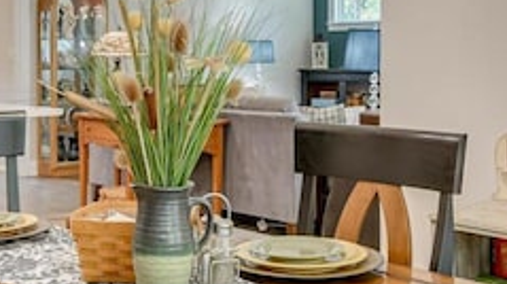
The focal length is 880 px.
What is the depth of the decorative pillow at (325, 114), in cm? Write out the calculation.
Endpoints: (298, 113), (345, 113)
True span ≈ 33.6 cm
Span in pixels = 345 - 298 = 47 px
Distance from the camera = focal length * true span / span in pixels = 880 * 33.6 / 47 = 629.1 cm
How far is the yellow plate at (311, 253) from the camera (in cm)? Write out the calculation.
Endpoints: (236, 254), (369, 254)
True span ≈ 25.3 cm
Span in pixels = 369 - 236 = 133 px
Distance from the camera = focal length * true span / span in pixels = 880 * 25.3 / 133 = 167.4 cm
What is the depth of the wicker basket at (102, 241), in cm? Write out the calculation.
Endpoints: (102, 199), (102, 283)
True span ≈ 15.0 cm
Span in pixels = 283 - 199 = 84 px
Distance from the camera = focal length * true span / span in pixels = 880 * 15.0 / 84 = 157.1 cm
